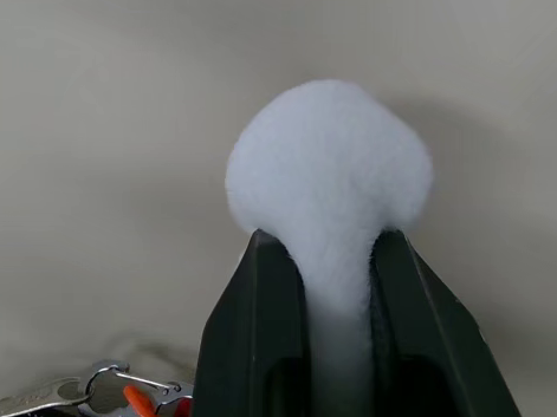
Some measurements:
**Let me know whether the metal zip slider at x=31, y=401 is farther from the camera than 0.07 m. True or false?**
True

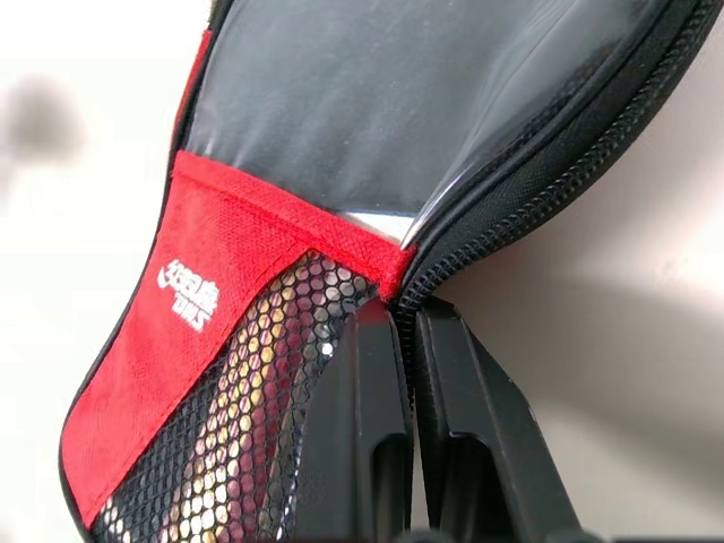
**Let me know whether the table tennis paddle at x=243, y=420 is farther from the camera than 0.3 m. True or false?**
False

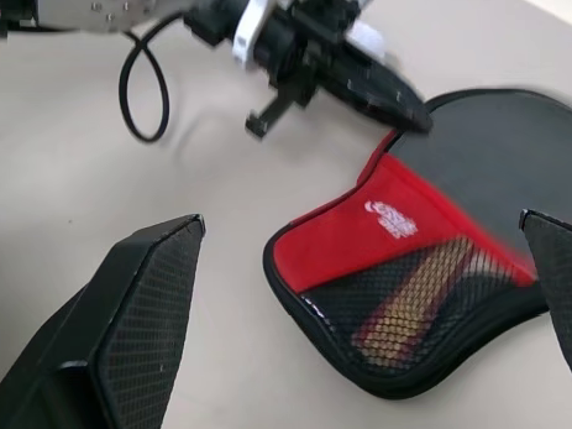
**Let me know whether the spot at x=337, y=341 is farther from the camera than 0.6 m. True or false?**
False

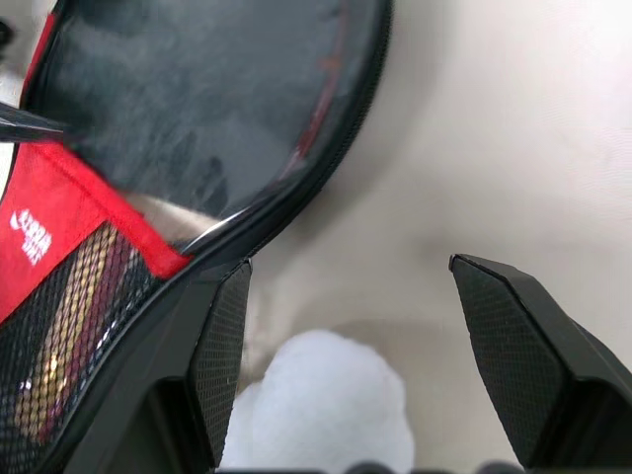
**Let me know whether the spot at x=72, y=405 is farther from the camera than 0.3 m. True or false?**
False

